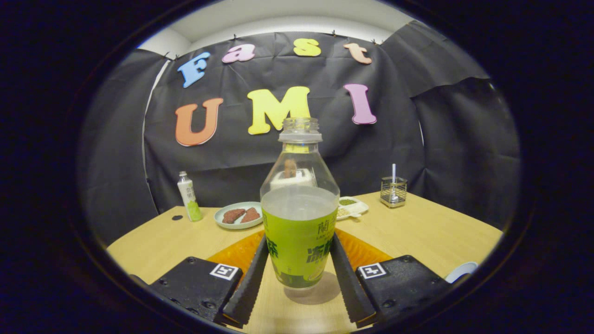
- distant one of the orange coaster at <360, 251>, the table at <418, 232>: the table
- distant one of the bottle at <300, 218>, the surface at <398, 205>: the surface at <398, 205>
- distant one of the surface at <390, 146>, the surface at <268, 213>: the surface at <390, 146>
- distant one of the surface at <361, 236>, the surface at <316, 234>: the surface at <361, 236>
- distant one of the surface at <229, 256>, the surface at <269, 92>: the surface at <269, 92>
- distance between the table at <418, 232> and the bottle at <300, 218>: 14.1 inches
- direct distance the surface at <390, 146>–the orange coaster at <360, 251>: 31.2 inches
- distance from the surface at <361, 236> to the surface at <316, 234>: 10.9 inches
